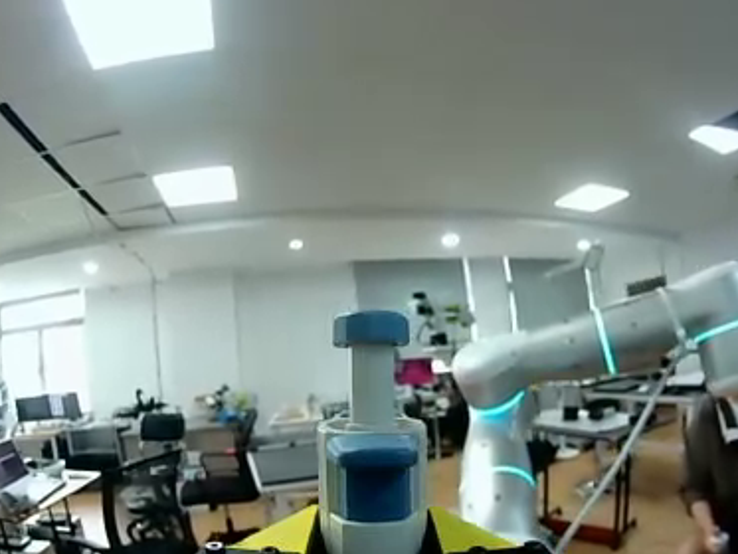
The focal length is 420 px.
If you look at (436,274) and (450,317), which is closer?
(450,317)

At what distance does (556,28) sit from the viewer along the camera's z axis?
165.3 cm

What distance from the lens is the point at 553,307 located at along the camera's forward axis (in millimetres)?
6241

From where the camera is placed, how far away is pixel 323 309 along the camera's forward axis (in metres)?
5.389

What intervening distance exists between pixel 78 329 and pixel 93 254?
1757 millimetres

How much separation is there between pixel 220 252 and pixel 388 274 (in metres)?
2.328

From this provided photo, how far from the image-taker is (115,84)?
1648 mm

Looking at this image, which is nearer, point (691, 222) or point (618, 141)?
point (618, 141)

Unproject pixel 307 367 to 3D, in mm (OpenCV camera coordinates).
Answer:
(-769, 1117, 5139)

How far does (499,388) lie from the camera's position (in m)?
0.581

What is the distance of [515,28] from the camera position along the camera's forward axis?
1.700 m

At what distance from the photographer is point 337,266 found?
5.570 m

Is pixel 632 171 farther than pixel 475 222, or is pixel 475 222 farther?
pixel 475 222

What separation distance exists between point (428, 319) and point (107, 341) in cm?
426.4

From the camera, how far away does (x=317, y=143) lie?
107.91 inches

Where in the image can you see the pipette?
(370, 551)

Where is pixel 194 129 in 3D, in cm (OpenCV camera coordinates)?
(-102.7, -92.5, 227.9)

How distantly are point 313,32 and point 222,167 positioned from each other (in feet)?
4.567
